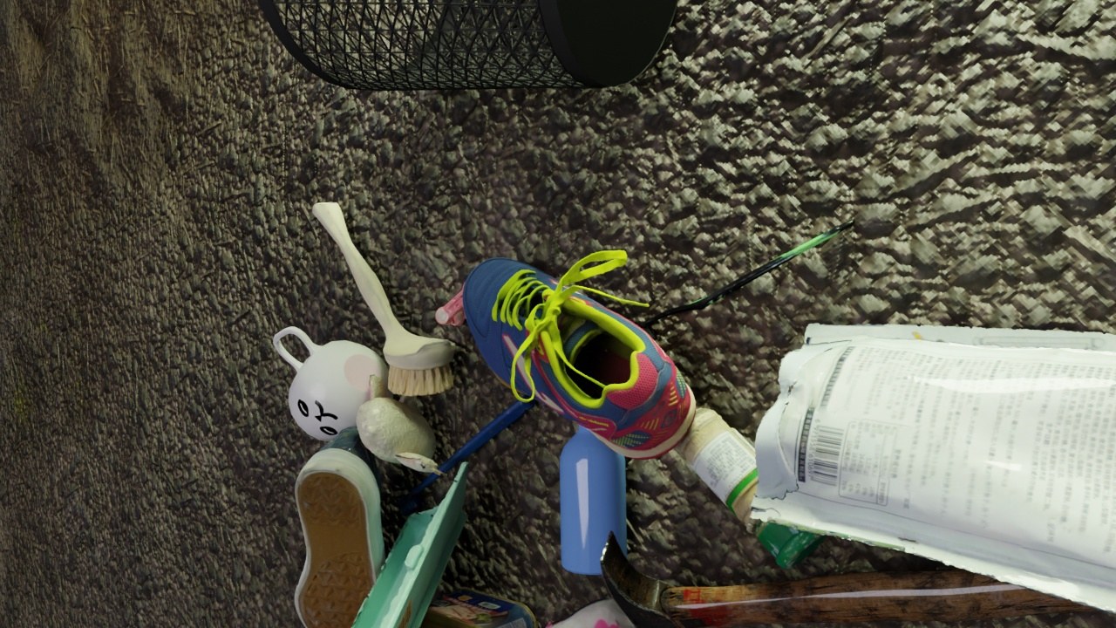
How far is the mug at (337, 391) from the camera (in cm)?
73.4
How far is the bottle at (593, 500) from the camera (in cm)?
58.1
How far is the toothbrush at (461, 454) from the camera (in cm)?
68.9
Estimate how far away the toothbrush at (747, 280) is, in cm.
53.7
